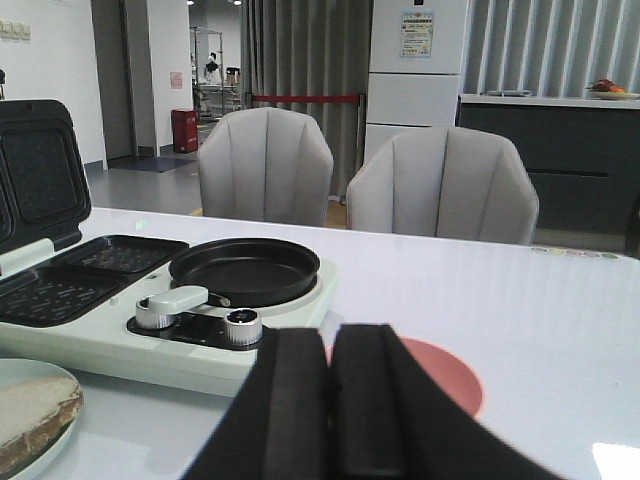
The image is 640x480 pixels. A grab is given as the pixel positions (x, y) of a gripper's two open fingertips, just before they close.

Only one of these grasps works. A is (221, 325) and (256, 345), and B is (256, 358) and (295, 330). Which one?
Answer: A

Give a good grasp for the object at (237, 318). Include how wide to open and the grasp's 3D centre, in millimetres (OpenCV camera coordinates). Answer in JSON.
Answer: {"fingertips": [[211, 334], [274, 330]], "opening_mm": 54, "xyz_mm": [-64, 90, 425]}

